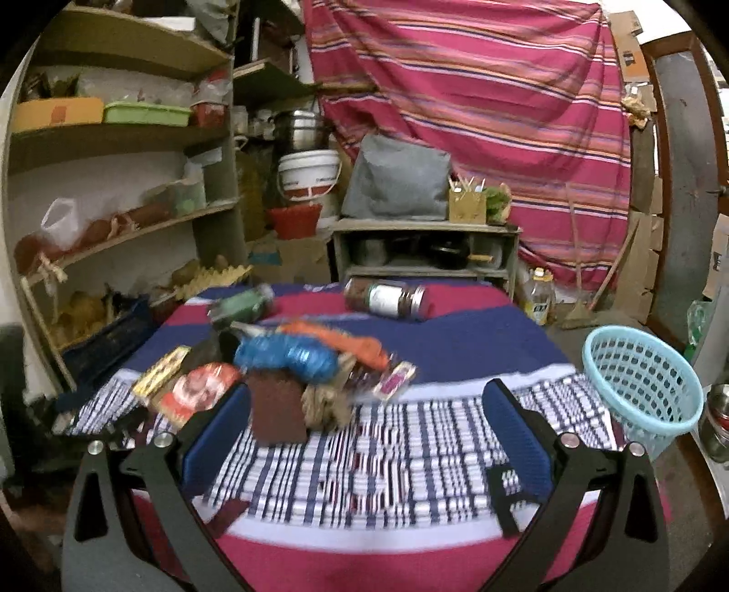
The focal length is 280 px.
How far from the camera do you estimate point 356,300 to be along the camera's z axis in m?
0.49

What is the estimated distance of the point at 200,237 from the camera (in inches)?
40.79

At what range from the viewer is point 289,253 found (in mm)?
1029

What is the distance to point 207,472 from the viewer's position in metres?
0.07

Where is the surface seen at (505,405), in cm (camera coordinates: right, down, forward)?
(5.0, 3.8, 8.6)

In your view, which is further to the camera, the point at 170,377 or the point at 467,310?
the point at 467,310

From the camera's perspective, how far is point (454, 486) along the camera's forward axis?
7.46 inches

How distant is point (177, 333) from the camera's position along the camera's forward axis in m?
0.46

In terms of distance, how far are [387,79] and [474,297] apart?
4.129 ft

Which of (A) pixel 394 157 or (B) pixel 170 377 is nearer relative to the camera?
(B) pixel 170 377

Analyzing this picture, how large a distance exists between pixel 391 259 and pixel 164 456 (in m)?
1.23

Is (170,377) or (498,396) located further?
(170,377)

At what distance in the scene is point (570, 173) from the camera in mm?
1137

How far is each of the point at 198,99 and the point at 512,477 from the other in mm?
1178

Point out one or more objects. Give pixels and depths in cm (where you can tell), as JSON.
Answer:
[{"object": "light blue basket", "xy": [643, 387]}, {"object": "blue plastic bag", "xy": [287, 358], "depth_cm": 25.6}]

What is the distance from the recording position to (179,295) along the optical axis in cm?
82.7

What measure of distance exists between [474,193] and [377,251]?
473mm

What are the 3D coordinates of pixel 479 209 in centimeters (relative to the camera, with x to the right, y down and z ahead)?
(45.1, -35.5, 99.9)
